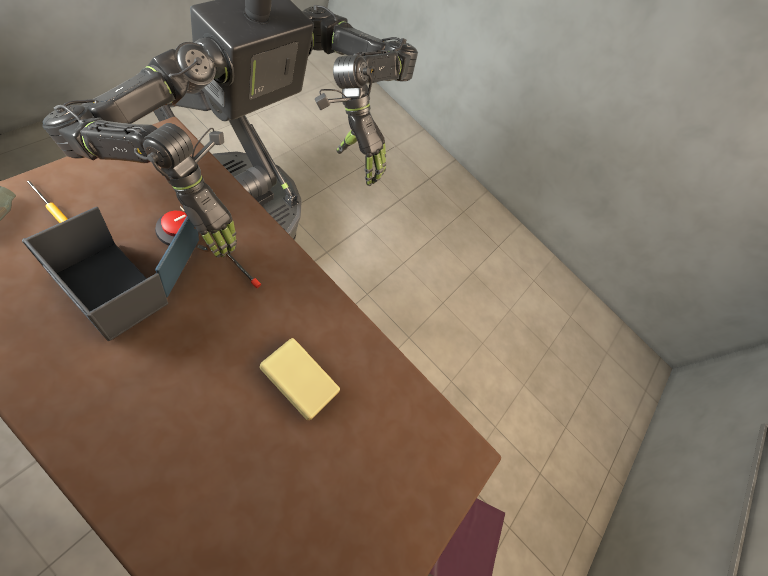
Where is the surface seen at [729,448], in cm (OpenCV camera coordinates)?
(149.9, 69.7, 177.2)

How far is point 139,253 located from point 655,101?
6.975 feet

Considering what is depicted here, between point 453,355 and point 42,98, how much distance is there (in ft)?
7.323

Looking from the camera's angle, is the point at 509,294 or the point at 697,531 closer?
the point at 697,531

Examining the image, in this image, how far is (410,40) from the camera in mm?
2438

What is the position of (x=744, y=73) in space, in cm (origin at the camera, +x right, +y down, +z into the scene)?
(140.4, -83.5, 159.1)

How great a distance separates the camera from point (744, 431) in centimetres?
178.2

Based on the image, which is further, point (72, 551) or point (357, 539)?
point (72, 551)

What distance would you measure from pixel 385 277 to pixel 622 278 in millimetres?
1432

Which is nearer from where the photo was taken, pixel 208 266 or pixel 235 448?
pixel 235 448

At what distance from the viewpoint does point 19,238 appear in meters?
0.894

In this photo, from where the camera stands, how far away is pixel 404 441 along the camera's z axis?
38.60 inches

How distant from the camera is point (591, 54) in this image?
6.179 feet

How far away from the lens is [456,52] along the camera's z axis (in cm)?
229.6

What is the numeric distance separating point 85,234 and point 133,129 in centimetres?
27.1

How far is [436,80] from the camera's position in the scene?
2476 mm

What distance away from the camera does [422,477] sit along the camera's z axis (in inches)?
37.73

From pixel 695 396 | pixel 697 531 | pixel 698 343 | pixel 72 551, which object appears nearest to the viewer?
pixel 72 551

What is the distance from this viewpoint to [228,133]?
2202 millimetres

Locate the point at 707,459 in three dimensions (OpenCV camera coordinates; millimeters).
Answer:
(1437, 762, 1815)

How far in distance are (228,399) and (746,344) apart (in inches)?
102.35

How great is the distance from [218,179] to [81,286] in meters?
0.426

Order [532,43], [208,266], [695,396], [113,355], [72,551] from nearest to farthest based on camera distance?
[113,355] < [208,266] < [72,551] < [532,43] < [695,396]
